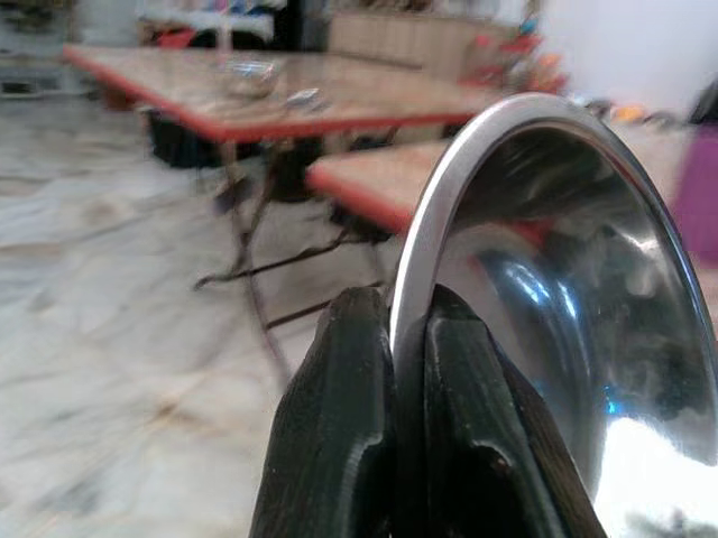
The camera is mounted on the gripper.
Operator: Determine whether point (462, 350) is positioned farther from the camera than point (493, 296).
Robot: No.
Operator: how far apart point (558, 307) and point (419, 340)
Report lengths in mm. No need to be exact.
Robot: 114
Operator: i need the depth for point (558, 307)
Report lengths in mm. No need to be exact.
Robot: 171
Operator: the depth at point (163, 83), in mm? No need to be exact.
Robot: 920
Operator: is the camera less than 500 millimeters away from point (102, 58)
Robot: No.
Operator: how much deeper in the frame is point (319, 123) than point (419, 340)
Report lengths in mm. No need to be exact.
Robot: 752
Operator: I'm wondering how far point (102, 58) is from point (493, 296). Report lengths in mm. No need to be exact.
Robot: 1197
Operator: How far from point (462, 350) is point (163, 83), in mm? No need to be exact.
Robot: 1029
